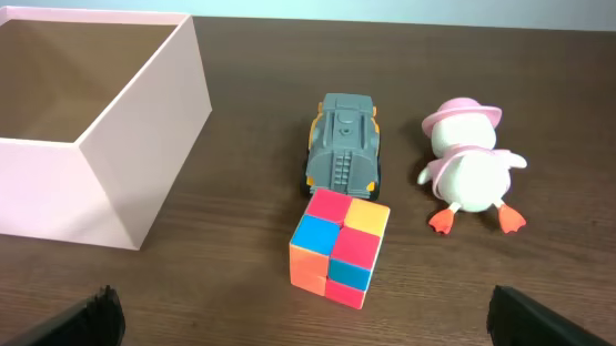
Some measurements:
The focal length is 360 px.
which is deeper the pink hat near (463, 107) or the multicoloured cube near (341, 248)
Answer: The pink hat
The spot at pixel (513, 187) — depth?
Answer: 314 millimeters
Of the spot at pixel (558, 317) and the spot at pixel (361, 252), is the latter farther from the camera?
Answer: Yes
